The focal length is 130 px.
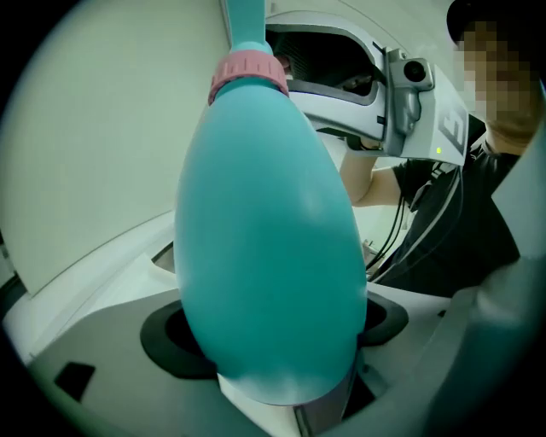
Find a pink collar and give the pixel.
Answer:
(249, 73)

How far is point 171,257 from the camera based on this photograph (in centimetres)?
122.5

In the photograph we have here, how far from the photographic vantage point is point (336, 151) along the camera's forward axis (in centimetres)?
249.3

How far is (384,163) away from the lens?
2510mm
